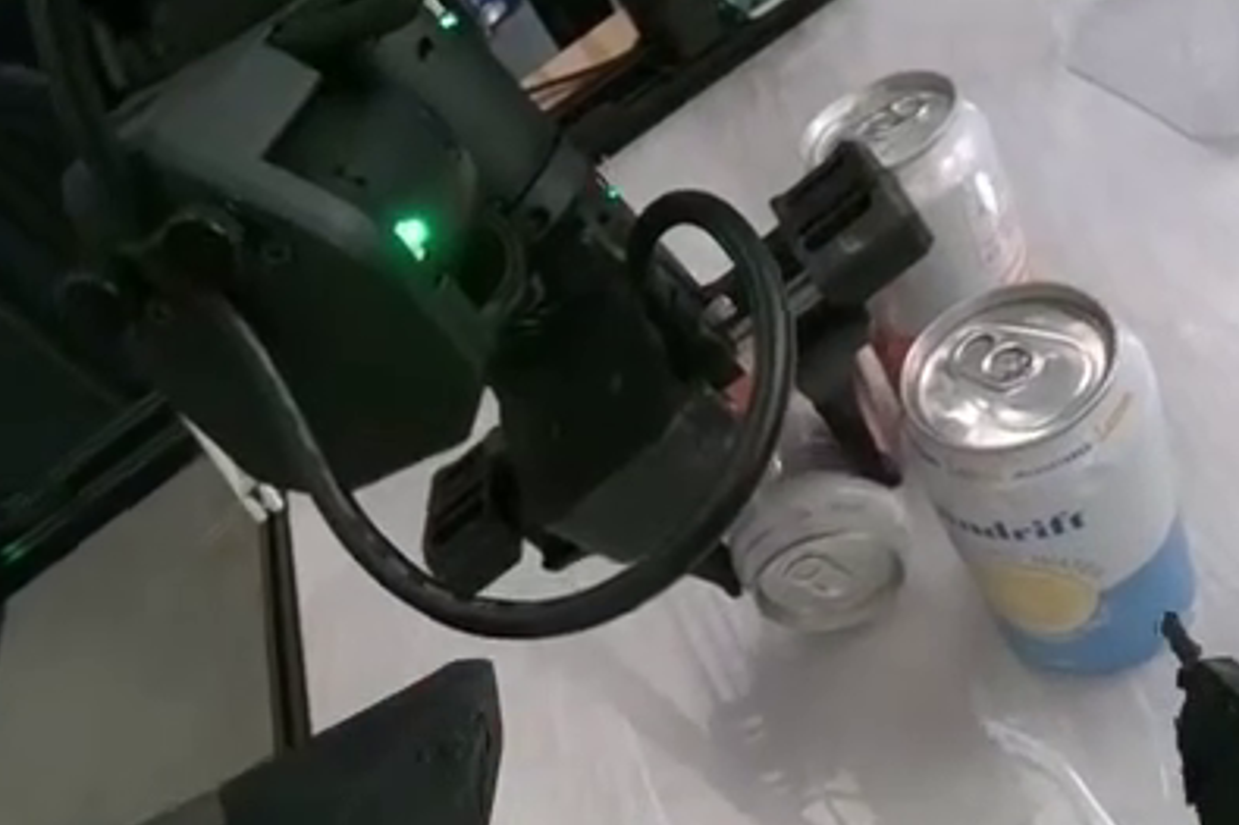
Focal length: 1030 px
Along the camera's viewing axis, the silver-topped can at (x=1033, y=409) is 24.5 centimeters out.
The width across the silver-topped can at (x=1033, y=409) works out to 5.9 centimeters.
